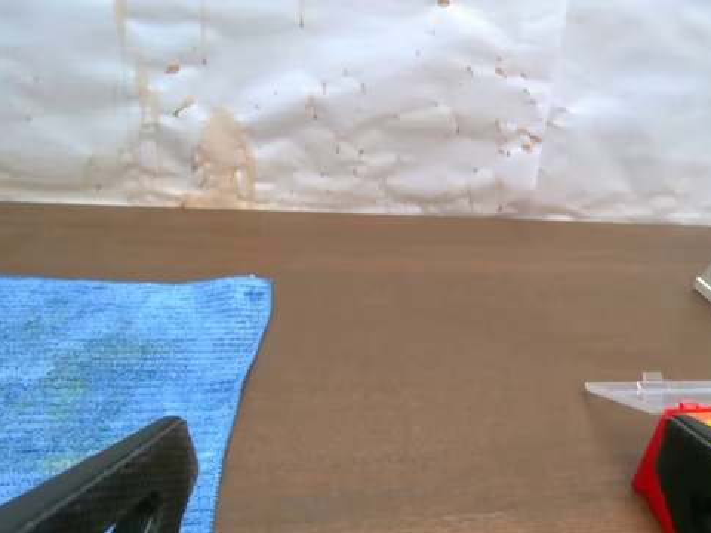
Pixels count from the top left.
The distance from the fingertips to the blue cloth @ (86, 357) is 13.5 in.
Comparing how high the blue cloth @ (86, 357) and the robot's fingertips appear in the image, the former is higher.
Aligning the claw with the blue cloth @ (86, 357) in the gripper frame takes 9.8 in left and 5.4 in down.
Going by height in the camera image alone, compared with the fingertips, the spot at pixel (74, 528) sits lower.
